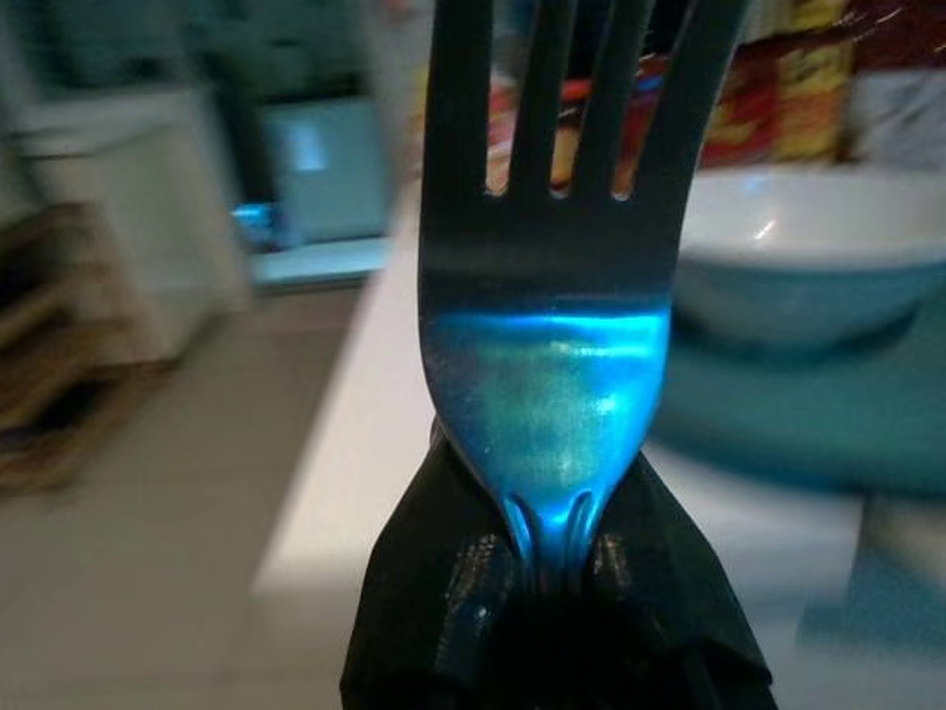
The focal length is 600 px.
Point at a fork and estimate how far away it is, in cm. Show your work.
Location: (543, 299)
Endpoints: (420, 245), (668, 302)
Apparent size = √((668 - 420)² + (302 - 245)²) = 254 px
True size ≈ 3.3 cm
Distance = focal length · true size / apparent size = 600 · 3.3 / 254 = 7.8 cm
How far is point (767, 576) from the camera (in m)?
0.185
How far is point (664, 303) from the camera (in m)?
0.078
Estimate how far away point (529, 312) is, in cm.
7.6
